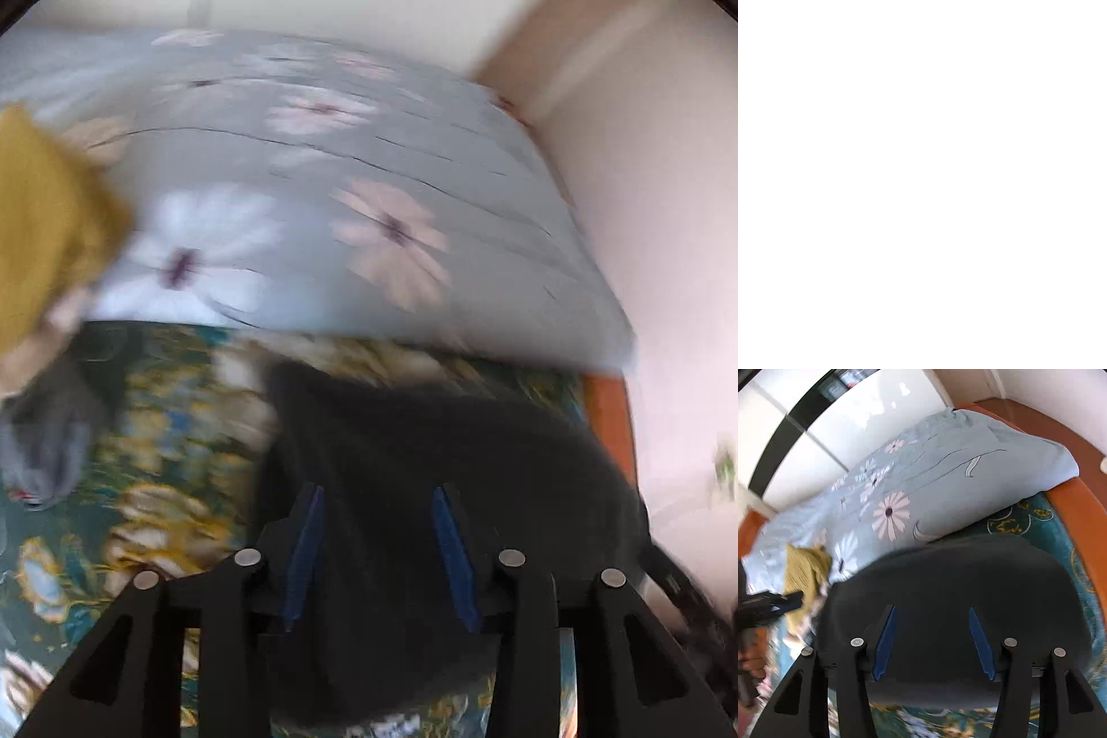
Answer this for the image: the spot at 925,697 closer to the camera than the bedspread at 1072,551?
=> yes
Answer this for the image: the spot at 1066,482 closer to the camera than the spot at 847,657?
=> no
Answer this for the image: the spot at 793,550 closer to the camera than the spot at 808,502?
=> yes
